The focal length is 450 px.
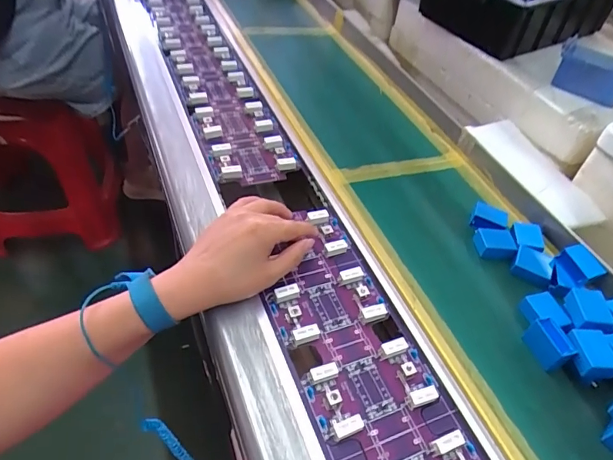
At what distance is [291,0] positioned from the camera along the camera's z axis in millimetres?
846

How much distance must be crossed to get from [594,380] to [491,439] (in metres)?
0.101

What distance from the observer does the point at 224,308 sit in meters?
0.380

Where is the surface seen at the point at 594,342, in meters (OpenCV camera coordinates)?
(0.236, 0.092, 0.356)

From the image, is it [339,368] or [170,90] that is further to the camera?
[170,90]

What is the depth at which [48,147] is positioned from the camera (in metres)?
1.167

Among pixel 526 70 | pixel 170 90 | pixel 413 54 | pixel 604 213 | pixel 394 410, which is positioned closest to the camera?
pixel 394 410

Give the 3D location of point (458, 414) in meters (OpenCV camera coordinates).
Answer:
(0.121, 0.146, 0.348)

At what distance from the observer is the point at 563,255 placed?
42.7 cm

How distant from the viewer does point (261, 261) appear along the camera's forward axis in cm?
37.9

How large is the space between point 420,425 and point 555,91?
0.493 meters

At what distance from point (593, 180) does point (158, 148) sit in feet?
1.785

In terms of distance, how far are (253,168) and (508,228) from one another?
11.87 inches

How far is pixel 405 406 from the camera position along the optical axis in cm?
34.7

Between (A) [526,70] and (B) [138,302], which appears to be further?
(A) [526,70]

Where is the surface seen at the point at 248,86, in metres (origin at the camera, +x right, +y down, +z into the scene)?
(-0.088, -0.220, 0.695)

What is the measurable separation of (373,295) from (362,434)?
0.130 m

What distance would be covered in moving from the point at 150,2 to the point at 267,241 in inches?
38.20

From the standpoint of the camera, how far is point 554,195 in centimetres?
53.4

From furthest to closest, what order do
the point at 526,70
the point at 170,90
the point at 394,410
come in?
the point at 170,90 > the point at 526,70 > the point at 394,410

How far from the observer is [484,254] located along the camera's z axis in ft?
1.476

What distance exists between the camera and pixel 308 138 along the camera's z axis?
0.615 metres

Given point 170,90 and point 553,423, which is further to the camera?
point 170,90
